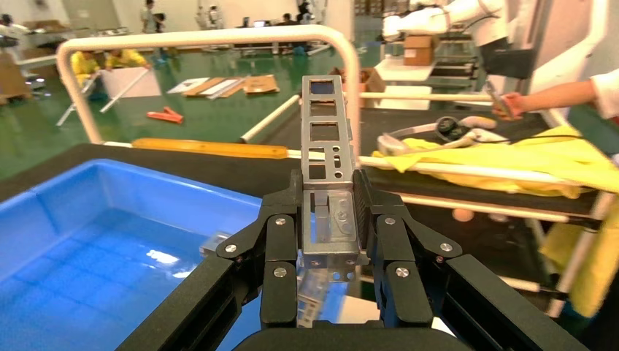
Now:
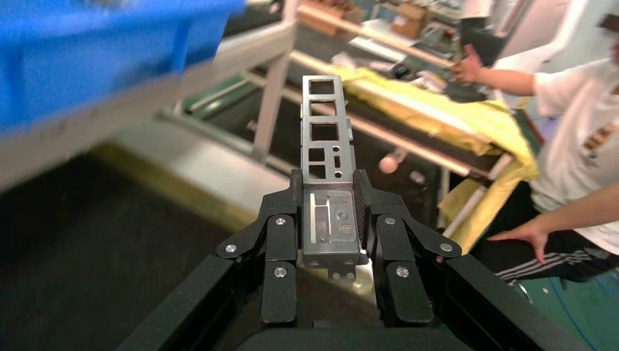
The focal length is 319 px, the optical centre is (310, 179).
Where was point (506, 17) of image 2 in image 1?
[527, 29]
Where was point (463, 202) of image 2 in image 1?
[571, 246]
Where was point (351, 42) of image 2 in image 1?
[383, 107]
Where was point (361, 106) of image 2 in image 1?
[427, 183]
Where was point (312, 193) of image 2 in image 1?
moved
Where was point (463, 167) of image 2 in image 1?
[557, 214]
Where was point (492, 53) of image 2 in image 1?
[525, 67]
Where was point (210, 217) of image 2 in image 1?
out of view
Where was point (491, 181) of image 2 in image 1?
[598, 222]
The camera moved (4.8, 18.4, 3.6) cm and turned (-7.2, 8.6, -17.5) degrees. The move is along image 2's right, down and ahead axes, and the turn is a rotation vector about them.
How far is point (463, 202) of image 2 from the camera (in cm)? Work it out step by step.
Same point in image 1: (571, 246)
Lens distortion: small
Corrected for the turn = (571, 246) rotated by (7.2, -8.6, 17.5) degrees = (472, 260)
Disparity in y = 260 − 202 = 58 px
Pixels from centre = 260 − 179 = 81 px
Depth = (focal length × move down − pixels from centre × move ahead) ÷ disparity = (319 × 18.4 − 81 × 3.6) ÷ 58 = (5869.6 − 291.6) ÷ 58 = 5578 ÷ 58 = 96.2 cm
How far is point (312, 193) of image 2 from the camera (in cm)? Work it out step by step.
Same point in image 1: it moved, so can't triangulate
Depth by eye ≈ 17.0 cm
